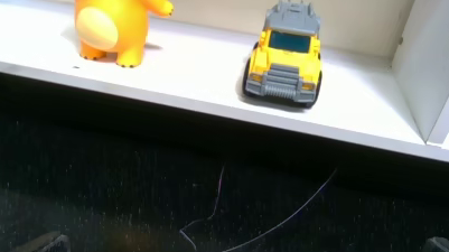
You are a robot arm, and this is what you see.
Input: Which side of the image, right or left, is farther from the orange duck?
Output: right
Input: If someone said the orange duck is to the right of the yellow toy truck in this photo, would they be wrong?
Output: yes
